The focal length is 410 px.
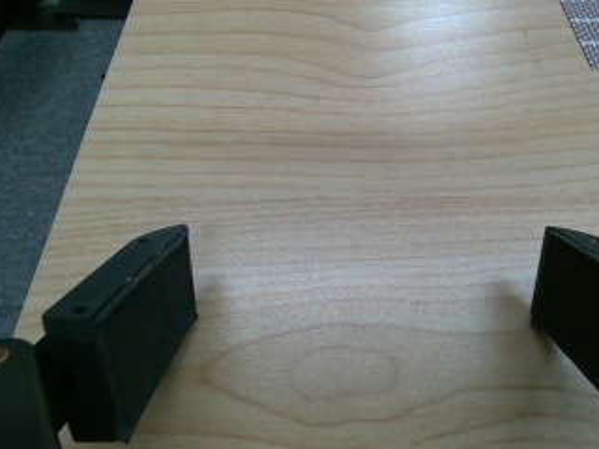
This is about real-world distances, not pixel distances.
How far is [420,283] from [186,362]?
60mm

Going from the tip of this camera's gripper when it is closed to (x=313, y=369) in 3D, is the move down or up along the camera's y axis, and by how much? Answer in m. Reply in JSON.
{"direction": "down", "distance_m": 0.026}

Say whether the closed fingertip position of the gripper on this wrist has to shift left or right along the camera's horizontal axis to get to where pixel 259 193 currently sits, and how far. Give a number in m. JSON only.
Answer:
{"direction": "left", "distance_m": 0.029}

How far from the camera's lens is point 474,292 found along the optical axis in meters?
0.101

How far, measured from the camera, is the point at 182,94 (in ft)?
0.453

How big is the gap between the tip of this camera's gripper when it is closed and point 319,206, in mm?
17

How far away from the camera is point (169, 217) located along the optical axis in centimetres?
11.6

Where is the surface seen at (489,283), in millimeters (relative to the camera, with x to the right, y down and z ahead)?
(49, 15, 101)

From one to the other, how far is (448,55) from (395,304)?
9.4 centimetres

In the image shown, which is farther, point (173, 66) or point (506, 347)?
point (173, 66)

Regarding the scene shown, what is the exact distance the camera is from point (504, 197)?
113 millimetres

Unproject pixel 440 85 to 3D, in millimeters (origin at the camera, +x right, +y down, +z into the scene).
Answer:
(48, -47, 134)

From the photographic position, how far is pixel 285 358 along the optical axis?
0.097 m

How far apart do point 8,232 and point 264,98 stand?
90.9 cm

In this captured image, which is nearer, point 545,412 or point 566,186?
point 545,412

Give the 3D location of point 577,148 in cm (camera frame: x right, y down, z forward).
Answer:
(8.6, -2.3, 11.9)

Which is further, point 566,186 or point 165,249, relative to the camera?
point 566,186

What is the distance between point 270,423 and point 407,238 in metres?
0.057

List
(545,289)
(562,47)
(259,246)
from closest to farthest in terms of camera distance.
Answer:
(545,289) → (259,246) → (562,47)

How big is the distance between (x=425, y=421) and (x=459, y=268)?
1.52 inches

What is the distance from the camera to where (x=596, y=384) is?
0.070 m

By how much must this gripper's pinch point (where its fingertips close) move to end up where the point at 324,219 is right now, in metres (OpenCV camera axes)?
(-0.010, -0.009, 0.000)

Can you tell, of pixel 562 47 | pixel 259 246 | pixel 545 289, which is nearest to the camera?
pixel 545 289

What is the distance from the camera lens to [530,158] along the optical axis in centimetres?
11.8

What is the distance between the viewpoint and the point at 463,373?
3.62 inches

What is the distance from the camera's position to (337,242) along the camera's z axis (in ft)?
0.359
